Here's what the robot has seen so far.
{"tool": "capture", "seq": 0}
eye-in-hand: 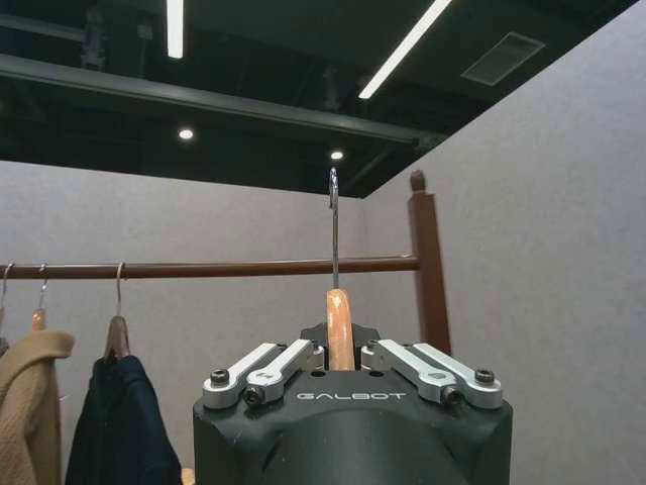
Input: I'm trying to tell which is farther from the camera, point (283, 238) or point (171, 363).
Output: Point (283, 238).
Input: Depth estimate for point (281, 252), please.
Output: 6.3 feet.
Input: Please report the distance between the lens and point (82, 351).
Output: 5.0 feet.
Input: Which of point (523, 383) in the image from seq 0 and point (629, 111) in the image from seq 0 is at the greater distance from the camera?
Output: Point (523, 383) in the image from seq 0.
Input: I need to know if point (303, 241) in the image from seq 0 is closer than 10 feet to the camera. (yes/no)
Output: Yes.
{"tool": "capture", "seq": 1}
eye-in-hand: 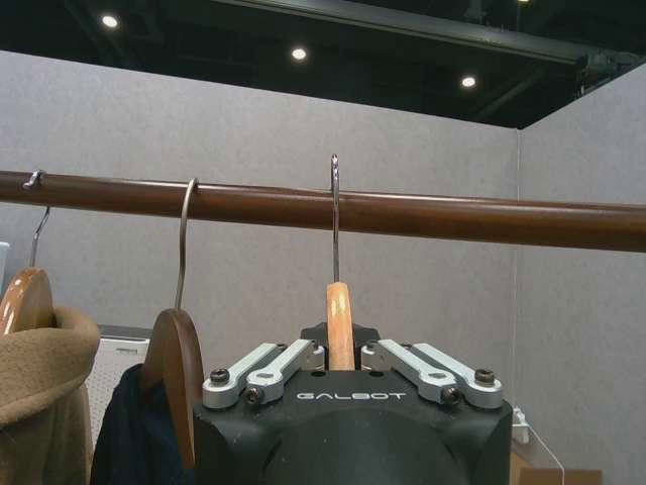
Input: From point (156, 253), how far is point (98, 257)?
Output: 0.5 feet.
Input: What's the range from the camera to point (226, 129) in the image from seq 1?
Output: 3.0 feet.
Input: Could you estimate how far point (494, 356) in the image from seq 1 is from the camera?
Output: 3.2 feet.
